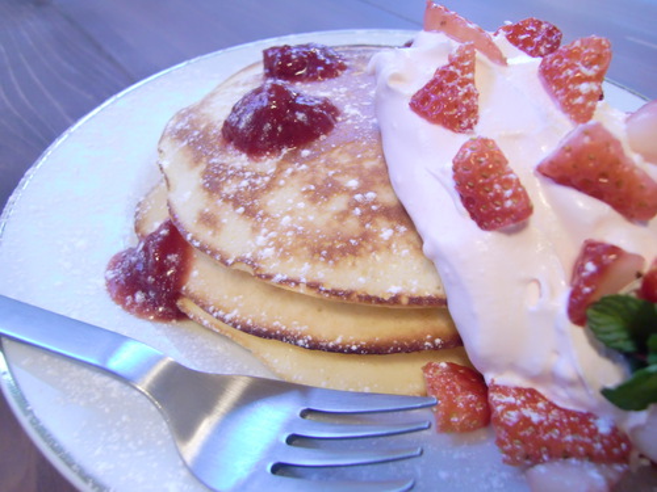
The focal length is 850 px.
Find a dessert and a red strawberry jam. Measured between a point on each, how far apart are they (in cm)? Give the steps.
Dessert: pixel (292, 228), depth ≈ 25.9 cm
Red strawberry jam: pixel (277, 120), depth ≈ 27.8 cm
Difference across the image ≈ 3.7 cm
Depth difference = 27.8 − 25.9 = 1.9 cm
Distance = √(difference across the image² + depth difference²) = √(3.7² + 1.9²) = 4.2 cm
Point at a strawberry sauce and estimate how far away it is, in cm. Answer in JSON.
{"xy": [150, 274], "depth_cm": 27.6}
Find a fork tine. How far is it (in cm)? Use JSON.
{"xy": [342, 457], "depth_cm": 22.9}
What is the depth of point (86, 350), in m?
0.249
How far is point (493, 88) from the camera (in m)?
0.263
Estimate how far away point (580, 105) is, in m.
0.248
